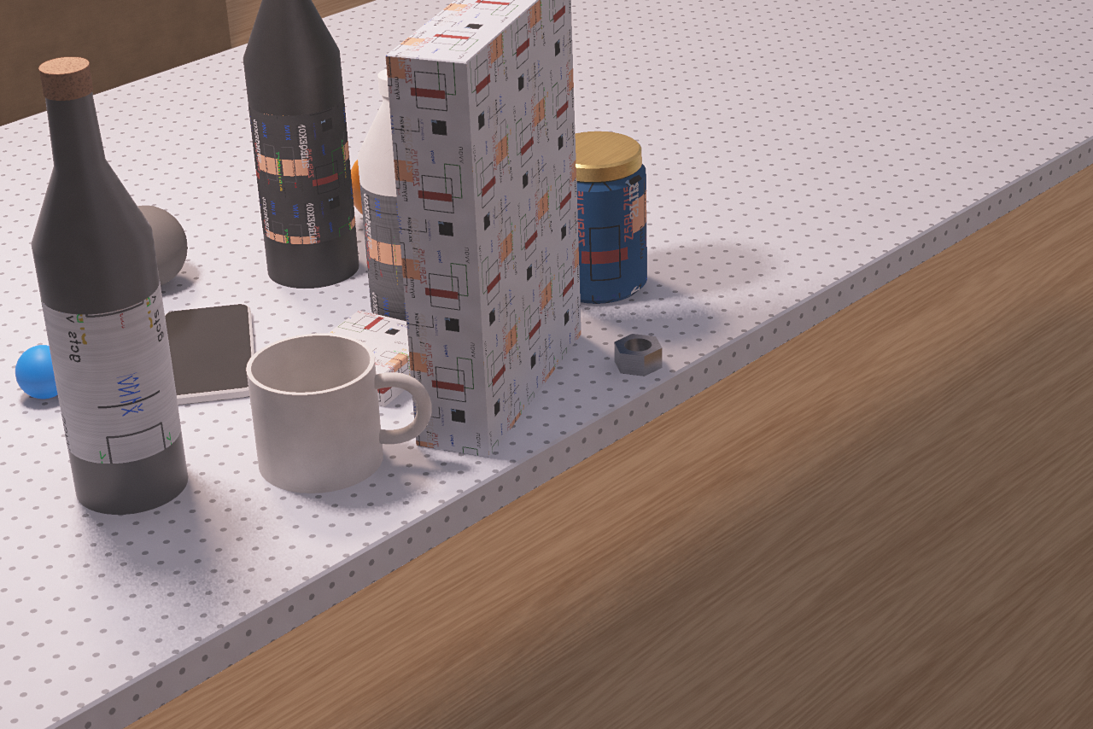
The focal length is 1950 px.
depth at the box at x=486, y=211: 1.3 m.
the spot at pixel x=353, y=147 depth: 1.8 m.
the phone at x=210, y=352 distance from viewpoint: 1.5 m.
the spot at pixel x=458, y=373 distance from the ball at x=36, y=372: 0.3 m.
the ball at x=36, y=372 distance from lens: 1.4 m.
